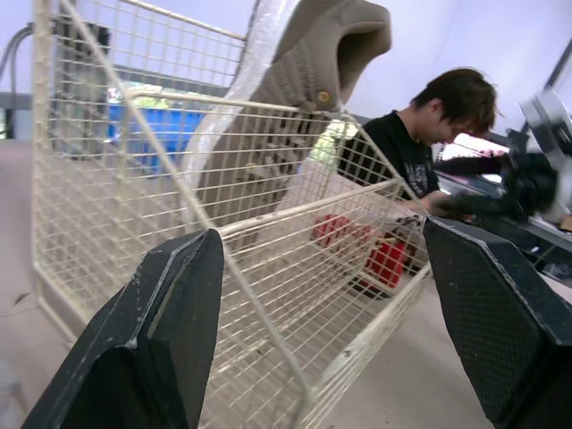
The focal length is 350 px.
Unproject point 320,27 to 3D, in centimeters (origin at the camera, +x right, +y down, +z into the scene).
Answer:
(2.2, -12.6, 24.0)

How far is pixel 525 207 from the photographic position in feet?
0.88

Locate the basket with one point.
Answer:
(267, 269)

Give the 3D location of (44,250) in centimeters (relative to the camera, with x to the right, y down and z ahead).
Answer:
(-16.5, 2.5, 23.8)

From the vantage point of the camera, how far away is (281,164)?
10.88 inches

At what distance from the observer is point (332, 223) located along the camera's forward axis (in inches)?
15.78

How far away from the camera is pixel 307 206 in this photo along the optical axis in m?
0.21

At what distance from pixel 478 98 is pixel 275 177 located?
1142 millimetres

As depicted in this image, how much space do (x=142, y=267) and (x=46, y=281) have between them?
0.23m

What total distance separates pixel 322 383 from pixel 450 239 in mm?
79

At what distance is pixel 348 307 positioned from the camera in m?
0.37

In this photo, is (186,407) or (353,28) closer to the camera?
(186,407)

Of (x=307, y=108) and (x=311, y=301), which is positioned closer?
(x=307, y=108)

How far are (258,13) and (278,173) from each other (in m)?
0.12

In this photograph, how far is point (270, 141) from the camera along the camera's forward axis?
266mm

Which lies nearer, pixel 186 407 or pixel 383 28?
pixel 186 407

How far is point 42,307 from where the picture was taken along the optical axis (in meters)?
0.25

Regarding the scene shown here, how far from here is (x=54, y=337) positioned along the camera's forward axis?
9.00 inches
